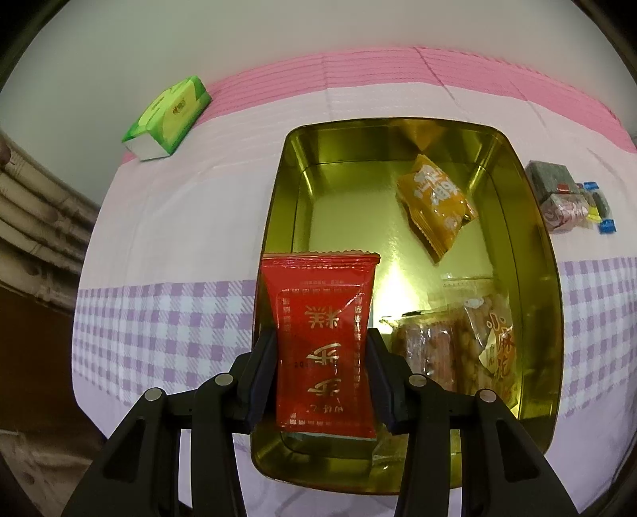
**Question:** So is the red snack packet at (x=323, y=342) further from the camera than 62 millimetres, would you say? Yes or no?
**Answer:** yes

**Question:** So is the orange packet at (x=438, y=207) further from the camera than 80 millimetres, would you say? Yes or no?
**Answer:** yes

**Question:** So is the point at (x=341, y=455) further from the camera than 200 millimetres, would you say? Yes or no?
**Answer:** no

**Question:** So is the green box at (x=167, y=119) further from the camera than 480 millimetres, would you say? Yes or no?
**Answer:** no

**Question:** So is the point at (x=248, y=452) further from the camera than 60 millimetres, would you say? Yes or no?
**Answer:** yes

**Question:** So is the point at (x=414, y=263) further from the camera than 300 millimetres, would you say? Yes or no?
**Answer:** no

